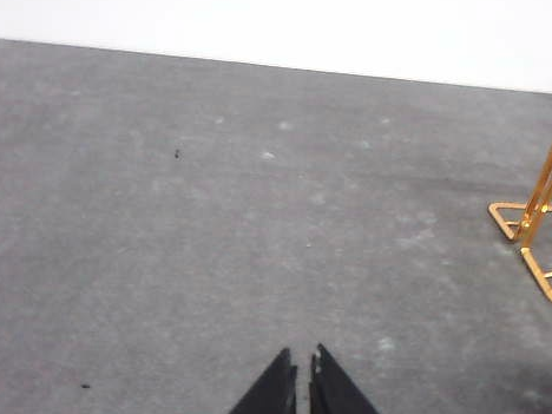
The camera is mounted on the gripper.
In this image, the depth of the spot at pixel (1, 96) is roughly twenty-one inches.
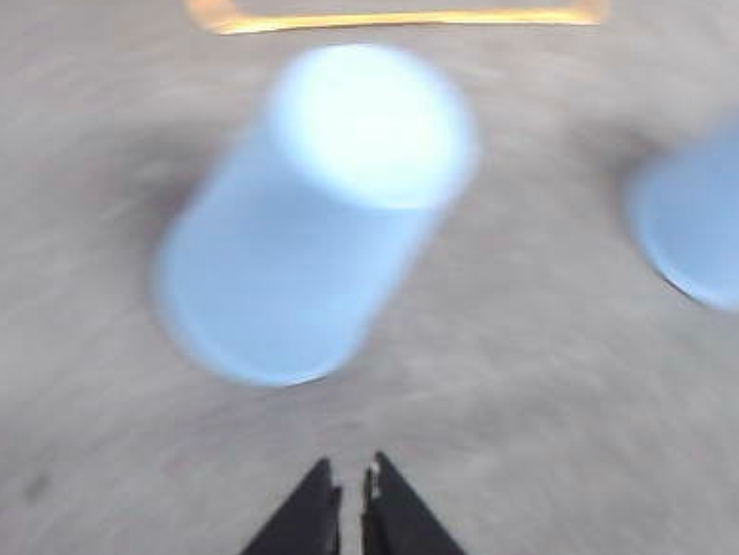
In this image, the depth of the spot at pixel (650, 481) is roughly fourteen inches.
